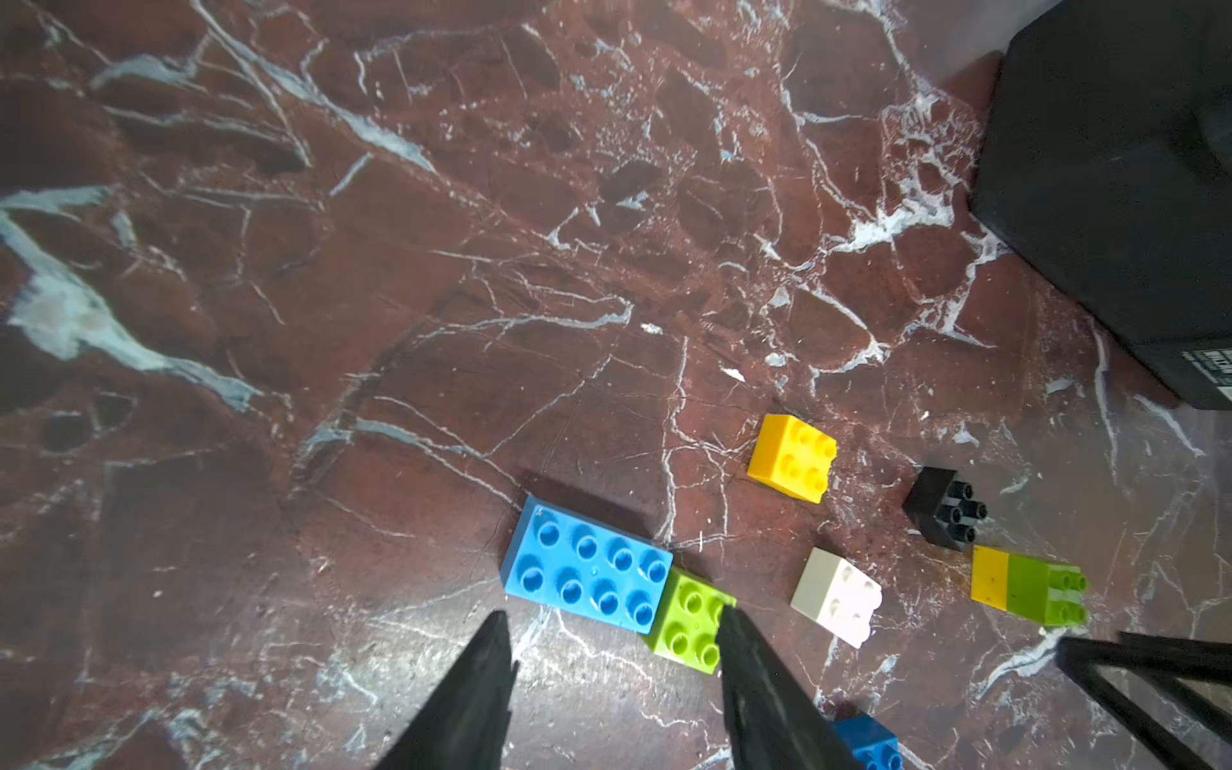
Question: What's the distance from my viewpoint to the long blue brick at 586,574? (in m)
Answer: About 0.17 meters.

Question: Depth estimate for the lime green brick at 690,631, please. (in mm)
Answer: About 184 millimeters.

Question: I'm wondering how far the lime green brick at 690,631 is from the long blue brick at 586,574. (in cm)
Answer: About 5 centimeters.

